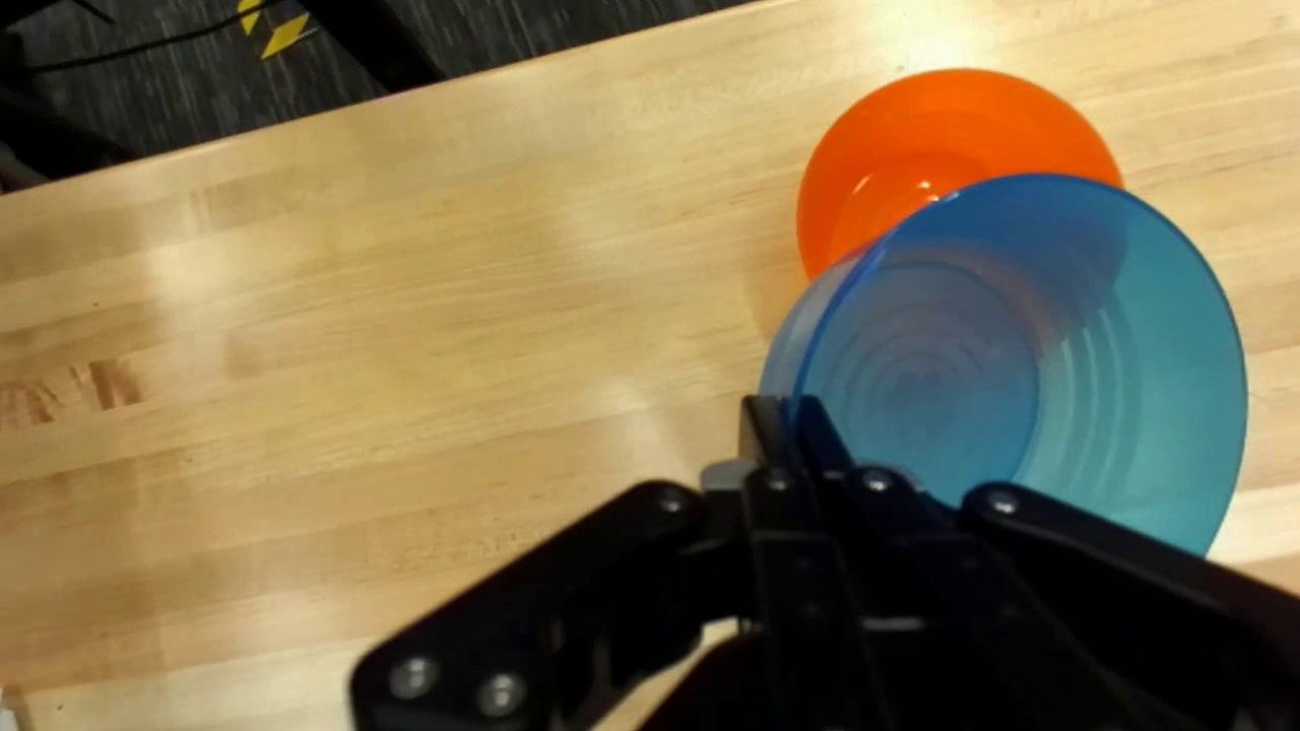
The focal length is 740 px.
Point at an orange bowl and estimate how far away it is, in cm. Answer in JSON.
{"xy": [955, 128], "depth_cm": 32.1}
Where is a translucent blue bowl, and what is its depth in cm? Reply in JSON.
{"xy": [1013, 346], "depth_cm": 20.8}
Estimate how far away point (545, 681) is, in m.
0.084
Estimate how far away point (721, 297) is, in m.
0.343
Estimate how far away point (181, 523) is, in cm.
36.5
